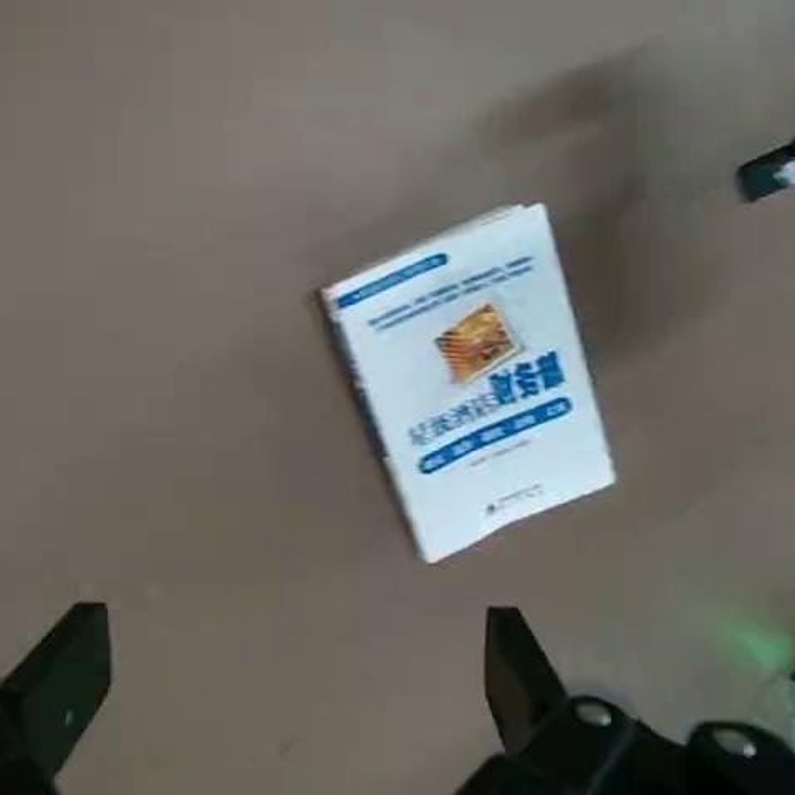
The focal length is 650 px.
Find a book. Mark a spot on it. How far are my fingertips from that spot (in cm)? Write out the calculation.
Where the fingertips would meet: at (301, 614), depth ≈ 15.6 cm
Book: at (456, 330), depth ≈ 48.7 cm
Forward = object depth - fingertip depth = 48.7 - 15.6 = 33.1 cm
Right of the fingertips ≈ 10.0 cm
Down from the fingertips ≈ -10.8 cm
Total distance = √(forward² + right² + down²) = √(33.1² + 10.0² + (-10.8)²) = 36.2 cm
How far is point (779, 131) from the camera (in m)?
0.599
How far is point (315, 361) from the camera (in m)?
0.469
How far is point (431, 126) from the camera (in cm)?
47.3
